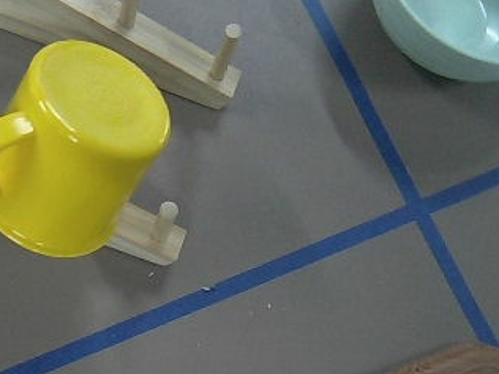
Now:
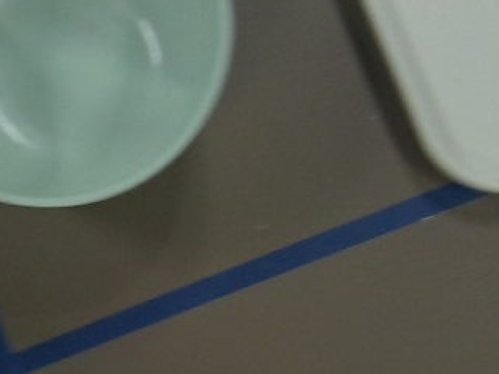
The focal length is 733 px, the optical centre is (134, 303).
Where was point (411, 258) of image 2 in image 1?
out of view
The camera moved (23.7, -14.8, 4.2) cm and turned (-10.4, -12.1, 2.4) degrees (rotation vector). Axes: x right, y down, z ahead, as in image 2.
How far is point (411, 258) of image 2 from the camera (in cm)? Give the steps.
Match in image 1: out of view, so can't triangulate
Depth by eye ~ 30.8 cm
